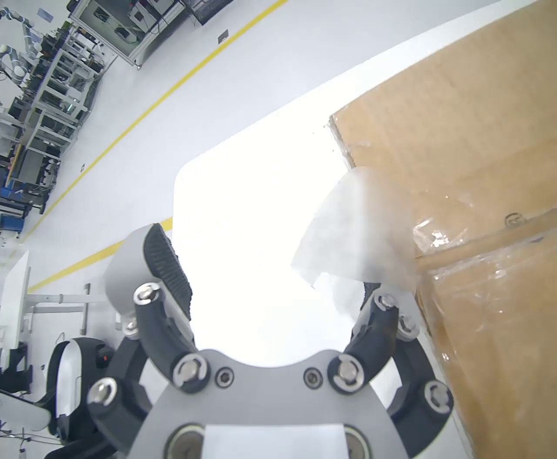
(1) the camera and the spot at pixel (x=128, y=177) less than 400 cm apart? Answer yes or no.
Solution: Yes.
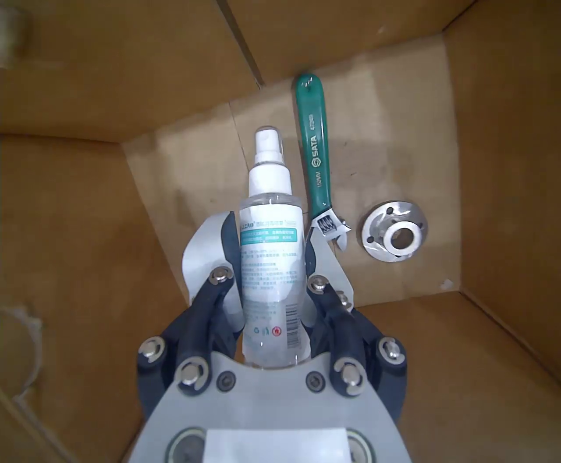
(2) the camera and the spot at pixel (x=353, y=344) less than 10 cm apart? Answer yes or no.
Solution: Yes.
